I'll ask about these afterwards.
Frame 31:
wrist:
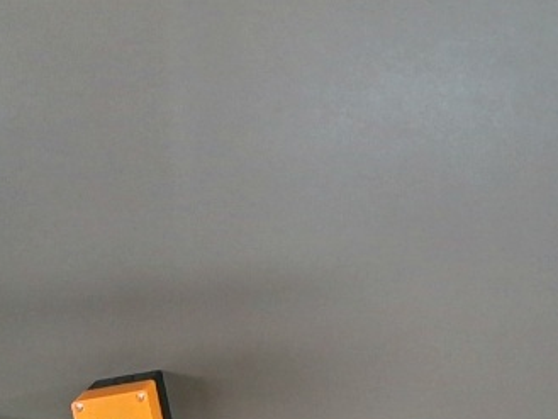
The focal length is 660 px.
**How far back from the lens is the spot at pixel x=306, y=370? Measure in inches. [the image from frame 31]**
~25.7 inches

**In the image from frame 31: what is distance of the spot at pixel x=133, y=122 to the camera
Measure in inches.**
~25.4 inches

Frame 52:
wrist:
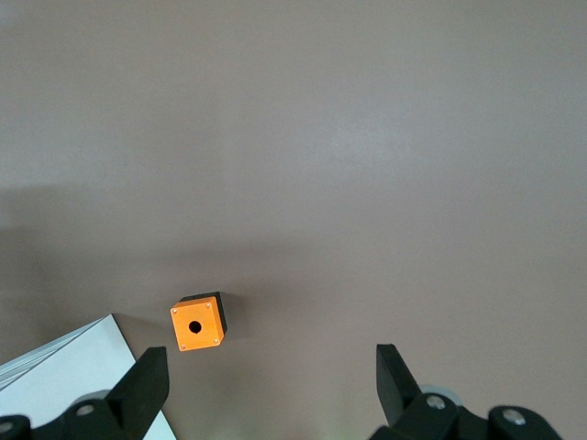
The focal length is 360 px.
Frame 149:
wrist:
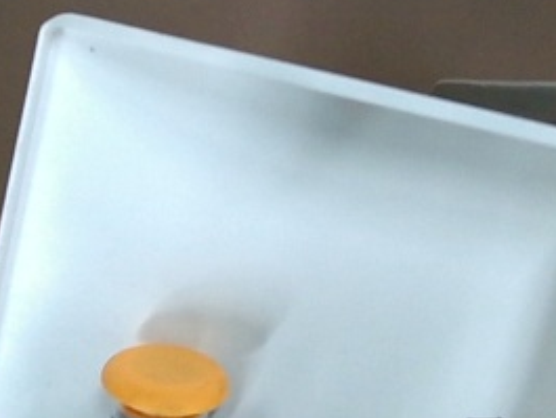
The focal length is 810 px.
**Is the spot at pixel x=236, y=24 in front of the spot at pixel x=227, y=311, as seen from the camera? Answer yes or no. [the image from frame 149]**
no

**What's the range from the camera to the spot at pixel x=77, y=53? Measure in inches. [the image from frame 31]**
~25.4 inches

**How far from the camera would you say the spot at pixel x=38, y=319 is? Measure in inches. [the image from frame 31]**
~26.2 inches

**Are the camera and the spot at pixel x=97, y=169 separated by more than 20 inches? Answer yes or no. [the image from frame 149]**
no

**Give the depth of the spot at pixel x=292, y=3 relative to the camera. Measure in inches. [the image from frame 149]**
~18.1 inches

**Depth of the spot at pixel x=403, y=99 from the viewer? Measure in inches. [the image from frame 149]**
~7.8 inches

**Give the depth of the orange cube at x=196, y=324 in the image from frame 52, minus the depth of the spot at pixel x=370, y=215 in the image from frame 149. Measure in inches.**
13.8 inches

